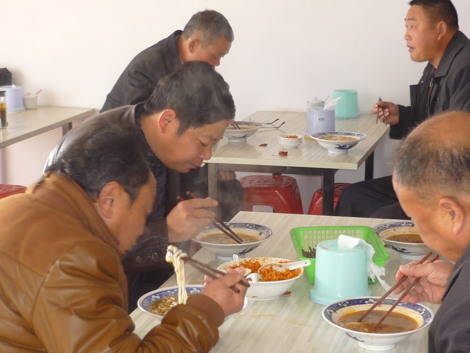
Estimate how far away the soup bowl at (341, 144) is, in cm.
414.0
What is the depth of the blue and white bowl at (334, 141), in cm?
414.0
